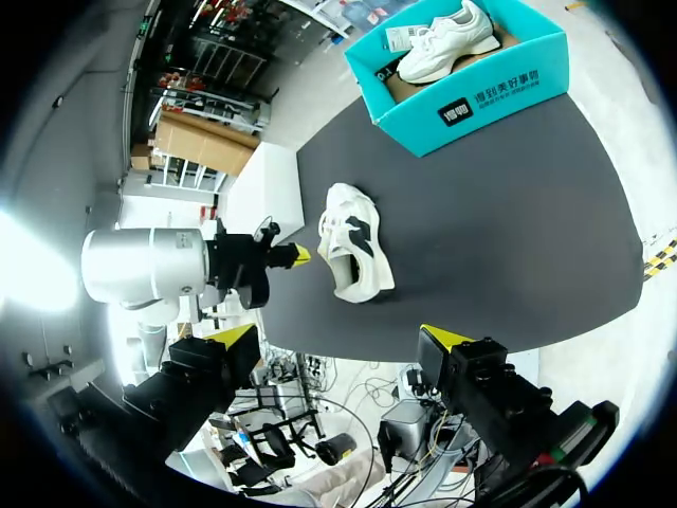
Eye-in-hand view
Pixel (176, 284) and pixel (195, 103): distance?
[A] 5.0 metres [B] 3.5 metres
[B] 3.5 metres
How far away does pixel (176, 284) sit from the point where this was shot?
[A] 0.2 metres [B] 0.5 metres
[A] 0.2 metres
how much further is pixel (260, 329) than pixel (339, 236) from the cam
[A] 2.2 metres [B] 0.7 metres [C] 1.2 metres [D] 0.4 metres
[A] 2.2 metres
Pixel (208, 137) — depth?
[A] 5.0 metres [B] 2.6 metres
[B] 2.6 metres
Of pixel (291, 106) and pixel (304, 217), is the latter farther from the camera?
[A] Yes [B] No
[B] No
